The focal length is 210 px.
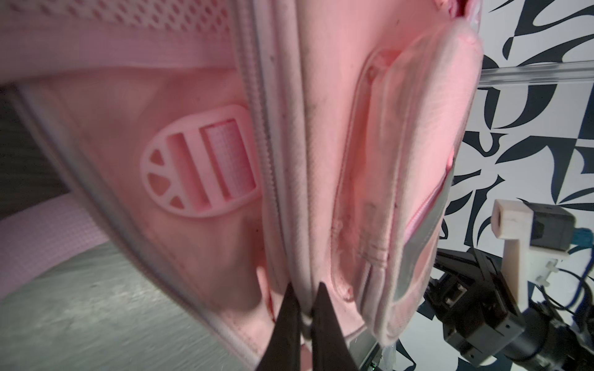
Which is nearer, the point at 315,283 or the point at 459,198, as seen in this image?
the point at 315,283

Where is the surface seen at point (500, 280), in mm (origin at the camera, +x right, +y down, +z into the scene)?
(193, 94, 203)

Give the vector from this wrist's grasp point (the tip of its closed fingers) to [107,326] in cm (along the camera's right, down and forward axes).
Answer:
(-9.3, 1.5, 0.6)

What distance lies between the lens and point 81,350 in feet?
0.308

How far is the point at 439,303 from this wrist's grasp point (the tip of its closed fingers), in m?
0.207

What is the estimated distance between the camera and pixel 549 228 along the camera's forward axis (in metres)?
0.173

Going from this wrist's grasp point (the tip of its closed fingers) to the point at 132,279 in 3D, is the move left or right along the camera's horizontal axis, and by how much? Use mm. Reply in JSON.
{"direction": "left", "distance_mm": 84}

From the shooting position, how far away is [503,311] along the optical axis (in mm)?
180

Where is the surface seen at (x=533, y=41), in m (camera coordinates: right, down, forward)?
(0.526, -0.291, 0.471)

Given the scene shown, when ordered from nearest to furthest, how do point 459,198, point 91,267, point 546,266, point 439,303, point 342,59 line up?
point 342,59 → point 91,267 → point 546,266 → point 439,303 → point 459,198

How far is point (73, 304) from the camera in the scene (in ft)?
0.293

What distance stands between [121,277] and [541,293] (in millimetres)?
330

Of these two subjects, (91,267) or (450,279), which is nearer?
(91,267)

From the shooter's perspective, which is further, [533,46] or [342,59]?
[533,46]

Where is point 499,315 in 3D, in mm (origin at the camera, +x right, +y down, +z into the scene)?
(173, 113, 182)

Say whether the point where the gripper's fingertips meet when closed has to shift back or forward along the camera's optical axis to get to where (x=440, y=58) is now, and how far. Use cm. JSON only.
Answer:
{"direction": "back", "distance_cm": 2.6}

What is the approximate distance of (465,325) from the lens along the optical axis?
19.9cm

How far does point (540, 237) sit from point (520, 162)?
571mm

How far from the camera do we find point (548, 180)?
53.9cm

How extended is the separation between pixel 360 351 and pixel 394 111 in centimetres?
53.5

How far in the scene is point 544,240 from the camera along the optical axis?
0.575 feet

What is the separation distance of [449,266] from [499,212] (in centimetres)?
6.9

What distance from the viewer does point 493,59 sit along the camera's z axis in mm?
557

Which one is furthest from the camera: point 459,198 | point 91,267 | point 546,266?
point 459,198

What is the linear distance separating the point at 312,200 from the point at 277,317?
1.52 inches

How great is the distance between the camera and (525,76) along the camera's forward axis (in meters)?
0.558

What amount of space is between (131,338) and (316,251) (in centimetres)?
11.3
